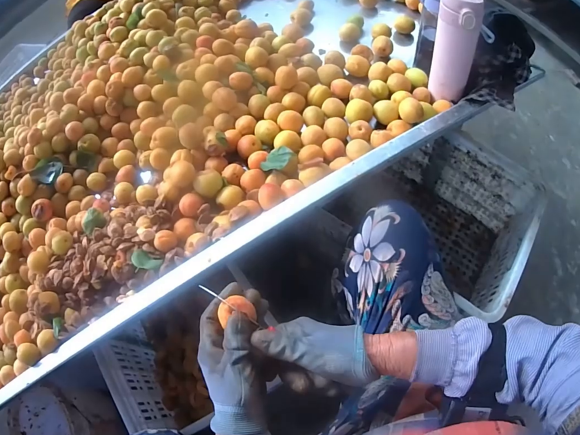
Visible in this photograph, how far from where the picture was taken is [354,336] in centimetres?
29.7

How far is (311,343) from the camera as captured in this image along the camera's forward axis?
11.74 inches

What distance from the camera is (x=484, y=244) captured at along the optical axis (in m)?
0.833

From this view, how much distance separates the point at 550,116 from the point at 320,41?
1.021 m

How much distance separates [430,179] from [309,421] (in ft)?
2.445

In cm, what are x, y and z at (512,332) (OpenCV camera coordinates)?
(21.1, 9.9, 25.8)

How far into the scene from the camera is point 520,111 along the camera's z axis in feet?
3.408

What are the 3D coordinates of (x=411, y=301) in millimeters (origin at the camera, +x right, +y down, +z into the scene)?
(152, 101, 397)

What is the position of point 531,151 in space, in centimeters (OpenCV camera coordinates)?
(79.3, -24.4, 90.9)

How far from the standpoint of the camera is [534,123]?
3.309 feet

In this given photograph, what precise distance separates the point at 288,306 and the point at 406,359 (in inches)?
24.03

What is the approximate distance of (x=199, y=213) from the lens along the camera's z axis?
1.525 feet

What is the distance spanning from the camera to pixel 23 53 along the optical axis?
1.312m

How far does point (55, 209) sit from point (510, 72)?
0.866m

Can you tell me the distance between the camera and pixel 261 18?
760 mm

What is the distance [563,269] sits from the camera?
2.532 ft

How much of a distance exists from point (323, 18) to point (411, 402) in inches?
31.15
